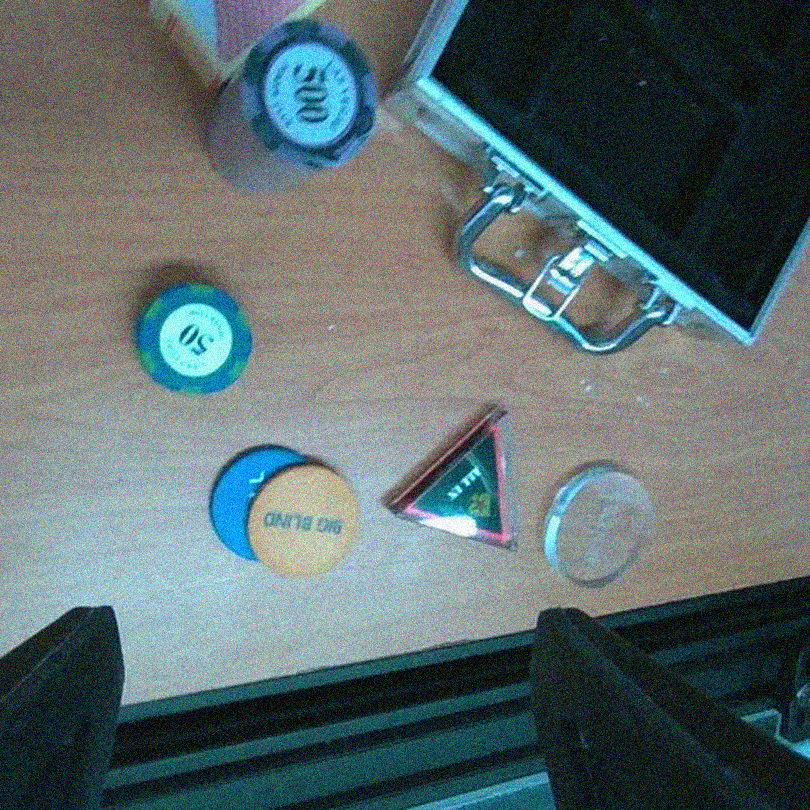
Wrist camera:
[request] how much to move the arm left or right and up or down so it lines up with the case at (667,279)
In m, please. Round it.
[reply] 0.15 m to the right and 0.00 m up to line up with the case at (667,279).
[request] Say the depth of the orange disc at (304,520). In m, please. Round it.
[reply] Its depth is about 0.27 m.
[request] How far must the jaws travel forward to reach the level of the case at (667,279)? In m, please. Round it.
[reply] 0.21 m ahead.
